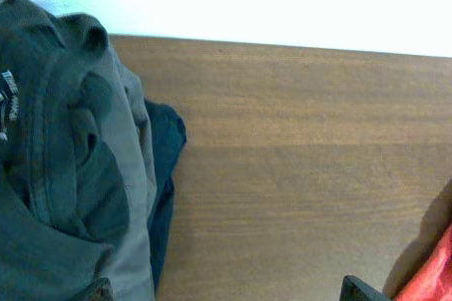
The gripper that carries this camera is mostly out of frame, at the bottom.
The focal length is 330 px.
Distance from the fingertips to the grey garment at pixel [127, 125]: 20.5cm.
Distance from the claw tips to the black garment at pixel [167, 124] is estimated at 25.5cm.
